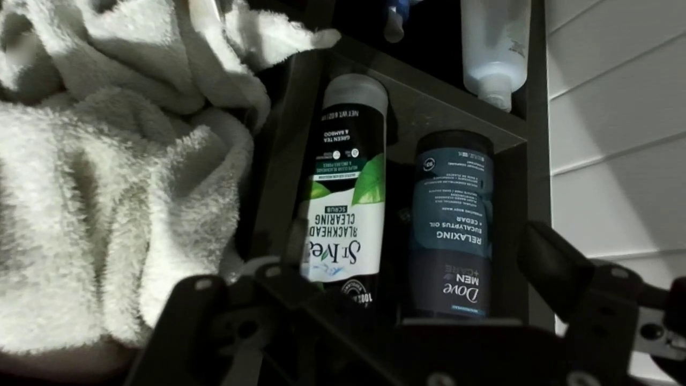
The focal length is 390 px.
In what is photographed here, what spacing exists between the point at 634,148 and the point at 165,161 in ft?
0.938

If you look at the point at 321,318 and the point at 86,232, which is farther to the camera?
the point at 86,232

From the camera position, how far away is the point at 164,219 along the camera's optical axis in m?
0.173

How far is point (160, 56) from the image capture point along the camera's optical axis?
212 mm

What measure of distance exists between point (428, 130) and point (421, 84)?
54 millimetres

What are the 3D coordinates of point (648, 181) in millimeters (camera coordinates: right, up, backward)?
(191, 7, -247)

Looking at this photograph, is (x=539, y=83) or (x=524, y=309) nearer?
(x=524, y=309)

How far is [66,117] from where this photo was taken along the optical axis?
5.88 inches

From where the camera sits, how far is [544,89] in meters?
0.341

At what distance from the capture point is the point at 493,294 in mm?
311

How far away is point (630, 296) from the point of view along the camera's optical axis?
0.105 m

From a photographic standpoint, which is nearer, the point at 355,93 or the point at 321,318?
the point at 321,318

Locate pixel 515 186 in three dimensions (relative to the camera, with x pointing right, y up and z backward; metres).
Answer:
(0.138, 0.005, -0.315)

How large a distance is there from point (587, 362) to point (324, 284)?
7.08 inches

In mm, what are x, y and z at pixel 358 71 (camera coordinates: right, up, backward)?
(10, 82, -266)

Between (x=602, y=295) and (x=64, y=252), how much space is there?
0.594 ft

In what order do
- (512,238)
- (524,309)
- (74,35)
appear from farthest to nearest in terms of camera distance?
(512,238)
(524,309)
(74,35)

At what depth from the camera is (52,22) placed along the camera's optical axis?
19.0 cm

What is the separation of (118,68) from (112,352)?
148mm

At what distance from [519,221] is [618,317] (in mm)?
233

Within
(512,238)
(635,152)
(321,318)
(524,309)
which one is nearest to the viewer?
(321,318)

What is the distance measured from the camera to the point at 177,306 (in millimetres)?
99

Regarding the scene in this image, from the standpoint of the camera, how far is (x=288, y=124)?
0.760 feet
